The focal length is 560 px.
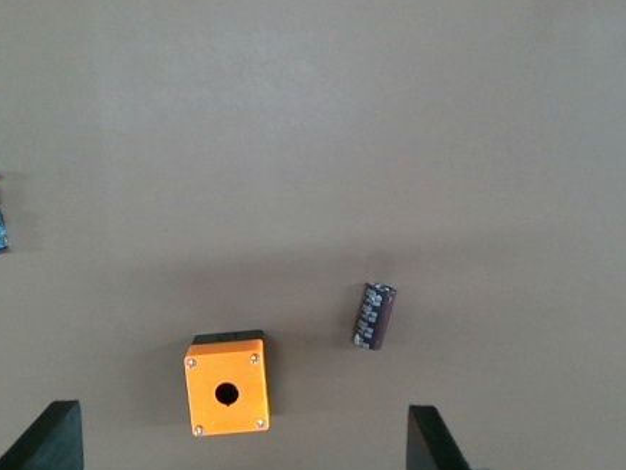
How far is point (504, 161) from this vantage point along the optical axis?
56.3 cm

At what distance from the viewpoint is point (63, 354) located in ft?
1.850

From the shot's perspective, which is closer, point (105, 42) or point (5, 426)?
point (105, 42)

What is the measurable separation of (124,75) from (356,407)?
41.2 centimetres

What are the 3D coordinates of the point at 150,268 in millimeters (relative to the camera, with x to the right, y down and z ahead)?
(-165, 33, 556)

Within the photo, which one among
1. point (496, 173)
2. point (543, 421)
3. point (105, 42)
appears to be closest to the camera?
point (105, 42)

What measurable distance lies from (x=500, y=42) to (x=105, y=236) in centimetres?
43.5

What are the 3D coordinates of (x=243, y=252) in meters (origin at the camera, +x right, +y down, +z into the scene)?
(-0.071, 0.017, 0.560)

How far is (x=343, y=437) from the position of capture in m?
0.598

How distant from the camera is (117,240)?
1.802ft

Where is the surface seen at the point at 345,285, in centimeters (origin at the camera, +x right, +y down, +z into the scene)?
(3.2, 5.1, 57.3)

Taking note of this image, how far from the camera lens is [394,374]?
0.591m

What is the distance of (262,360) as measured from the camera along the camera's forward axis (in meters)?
0.517

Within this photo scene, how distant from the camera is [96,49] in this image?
518 millimetres

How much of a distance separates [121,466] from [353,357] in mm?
273

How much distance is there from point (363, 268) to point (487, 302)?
134 millimetres

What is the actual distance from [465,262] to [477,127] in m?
0.137

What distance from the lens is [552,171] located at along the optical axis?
568 millimetres

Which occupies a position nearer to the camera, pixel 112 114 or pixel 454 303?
pixel 112 114

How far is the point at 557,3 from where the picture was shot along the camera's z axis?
54.2 cm

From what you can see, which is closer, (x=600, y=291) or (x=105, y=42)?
(x=105, y=42)

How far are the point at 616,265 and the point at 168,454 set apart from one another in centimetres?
50.9

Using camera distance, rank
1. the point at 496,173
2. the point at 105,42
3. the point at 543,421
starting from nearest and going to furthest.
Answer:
the point at 105,42
the point at 496,173
the point at 543,421
